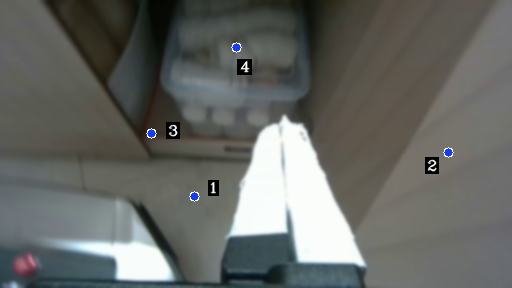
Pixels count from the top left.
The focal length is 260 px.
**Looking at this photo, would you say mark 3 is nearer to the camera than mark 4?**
no

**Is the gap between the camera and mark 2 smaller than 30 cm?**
yes

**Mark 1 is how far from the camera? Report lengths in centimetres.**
The camera is separated from mark 1 by 72.0 cm.

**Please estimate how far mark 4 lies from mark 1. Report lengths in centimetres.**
Measured in 3D, the distance from mark 4 to mark 1 is 40.5 cm.

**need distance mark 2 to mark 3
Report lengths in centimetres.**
The actual distance between mark 2 and mark 3 is close to 64.3 cm.

